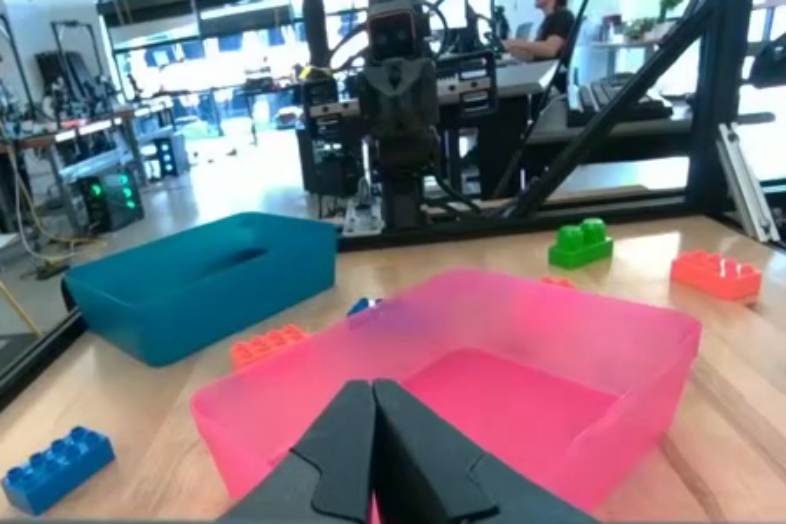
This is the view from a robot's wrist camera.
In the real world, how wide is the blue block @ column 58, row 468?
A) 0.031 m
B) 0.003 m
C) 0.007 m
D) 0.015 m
A
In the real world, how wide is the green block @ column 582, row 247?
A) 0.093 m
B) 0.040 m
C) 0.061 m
C
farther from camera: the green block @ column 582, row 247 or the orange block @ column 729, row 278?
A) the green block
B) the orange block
A
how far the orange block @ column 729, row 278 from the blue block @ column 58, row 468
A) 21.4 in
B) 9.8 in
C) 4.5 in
A
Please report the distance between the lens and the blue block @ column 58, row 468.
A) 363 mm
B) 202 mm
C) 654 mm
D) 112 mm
A
